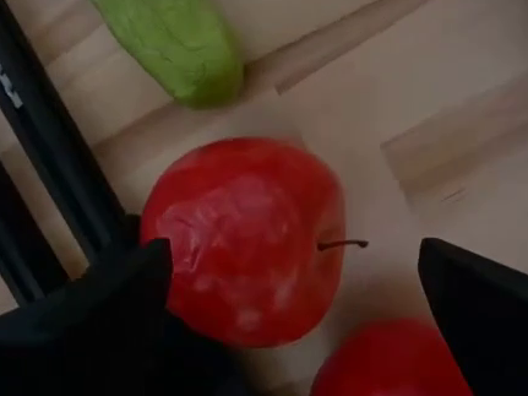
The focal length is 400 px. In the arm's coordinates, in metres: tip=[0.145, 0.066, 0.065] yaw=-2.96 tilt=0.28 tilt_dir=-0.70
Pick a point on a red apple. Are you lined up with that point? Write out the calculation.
Red apple: pixel (243, 253)
Spot straight below the gripper: (307, 239)
Gap right in the picture ≈ -0.020 m
Gap up in the picture ≈ -0.004 m
Picture right, in the arm's axes = (cos(yaw), sin(yaw)) = (cos(-2.96), sin(-2.96)) = (-0.984, -0.181)
Picture up, in the arm's axes = (-sin(yaw), cos(yaw)) = (0.181, -0.984)
Move = gap right × picture right + gap up × picture up = -0.020 × (-0.984, -0.181) + (-0.004) × (0.181, -0.984) = (0.019, 0.008) m
Target = tip + move = (0.145, 0.066) + (0.019, 0.008) = (0.164, 0.074) m
Distance to move = √(0.019² + 0.008²) = 0.021 m
Lined up (within 0.02 m)? 0.021 ≥ 0.02, so no
